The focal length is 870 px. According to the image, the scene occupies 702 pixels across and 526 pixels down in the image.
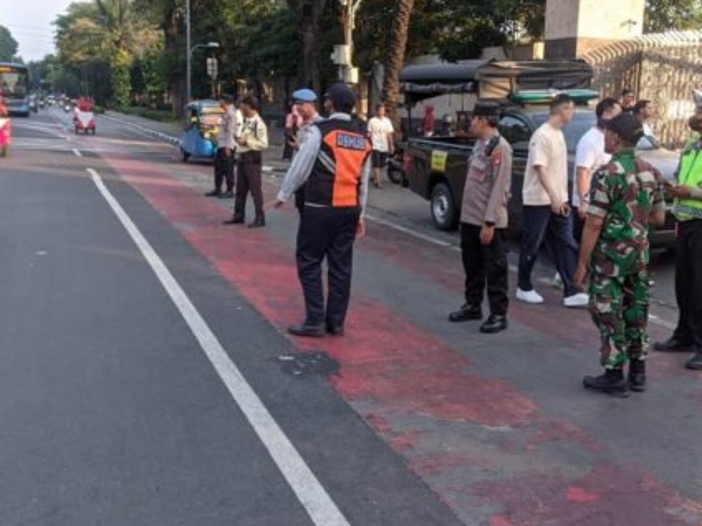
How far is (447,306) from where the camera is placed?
7762 millimetres

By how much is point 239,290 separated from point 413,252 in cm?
317

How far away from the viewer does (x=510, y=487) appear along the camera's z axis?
4.05 meters

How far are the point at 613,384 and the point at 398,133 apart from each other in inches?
637

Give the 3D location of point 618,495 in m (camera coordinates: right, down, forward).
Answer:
(1.23, 1.07, 3.98)

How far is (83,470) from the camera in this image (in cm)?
416

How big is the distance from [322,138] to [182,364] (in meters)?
1.92

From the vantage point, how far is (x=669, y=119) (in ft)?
53.8

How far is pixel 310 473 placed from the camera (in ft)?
13.6

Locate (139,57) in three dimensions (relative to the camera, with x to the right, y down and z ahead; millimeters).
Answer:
(-19111, -18729, 80101)

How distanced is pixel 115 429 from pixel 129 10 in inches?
3170

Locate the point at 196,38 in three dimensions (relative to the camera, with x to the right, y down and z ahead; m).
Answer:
(-9.09, -13.22, 51.74)

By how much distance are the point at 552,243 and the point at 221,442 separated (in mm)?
4672

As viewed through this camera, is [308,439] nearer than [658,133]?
Yes

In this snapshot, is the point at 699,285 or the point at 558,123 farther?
the point at 558,123

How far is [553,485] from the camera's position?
408 centimetres

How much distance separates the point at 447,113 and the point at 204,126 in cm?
849

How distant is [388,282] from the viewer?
28.9 ft

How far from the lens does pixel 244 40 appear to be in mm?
44225

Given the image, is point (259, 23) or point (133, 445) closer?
point (133, 445)

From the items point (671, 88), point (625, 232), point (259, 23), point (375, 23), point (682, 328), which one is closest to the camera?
point (625, 232)

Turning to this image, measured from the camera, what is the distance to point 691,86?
15.6 metres

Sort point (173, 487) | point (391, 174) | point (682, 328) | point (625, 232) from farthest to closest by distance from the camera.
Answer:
point (391, 174)
point (682, 328)
point (625, 232)
point (173, 487)
